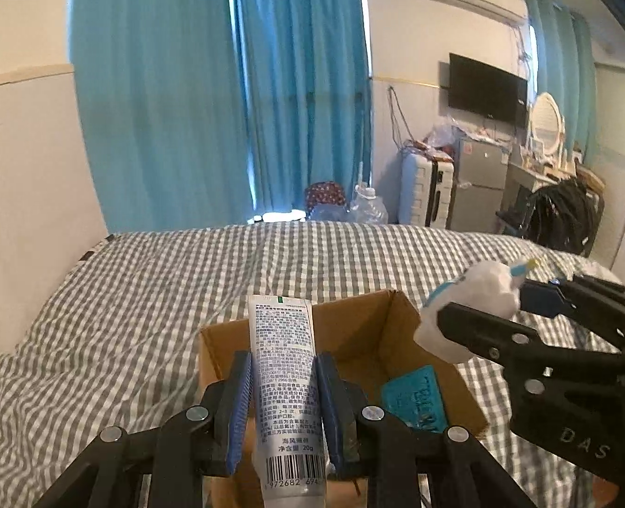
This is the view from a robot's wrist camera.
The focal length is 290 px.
- How much more depth does the open cardboard box seen at (364, 321) have than the teal packet seen at (417, 401) (meters)?
- 0.073 meters
- Find the distance between the grey-checked bed seen at (130, 303) and the camera. Measure in meters.
- 0.415 meters
- Next, the distance between pixel (66, 240) and pixel (450, 366). Measure in meters.
- 0.708 meters
- Need depth of pixel (452, 126) from the camera. Measure in meters.
- 1.735 meters
- I need to know which is nearer the camera, the toy seen at (471, 303) or pixel (229, 196).
- the toy seen at (471, 303)
- How far off is the white printed tube seen at (287, 387) from whoever took this picture (meters)?
- 0.101 meters
- Estimate how far from the lens pixel (66, 240) is. Measure in meters.
- 0.455 meters
- distance from camera to pixel (450, 366) (meters)?
- 0.221 meters
